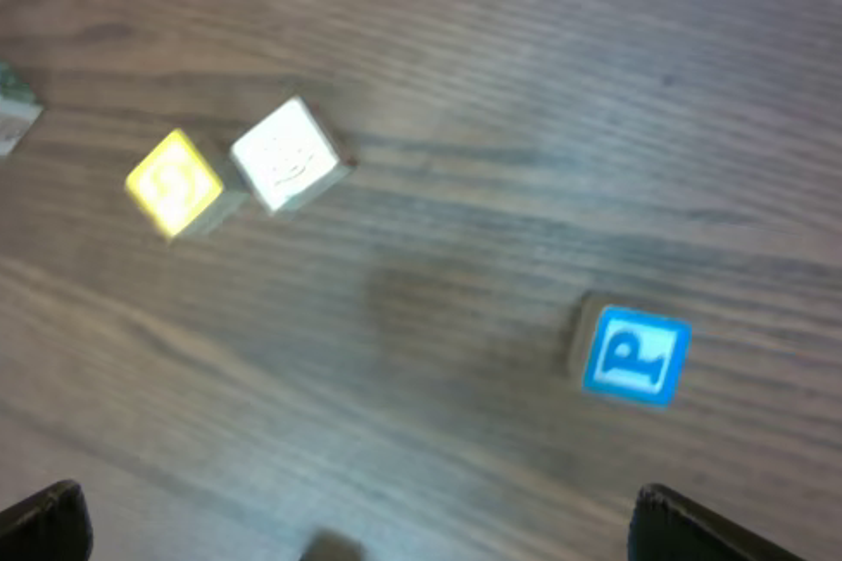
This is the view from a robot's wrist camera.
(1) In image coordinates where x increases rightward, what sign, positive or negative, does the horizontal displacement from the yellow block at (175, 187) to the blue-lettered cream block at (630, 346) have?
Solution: positive
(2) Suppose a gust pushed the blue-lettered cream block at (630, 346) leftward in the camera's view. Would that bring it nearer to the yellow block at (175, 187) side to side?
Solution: yes
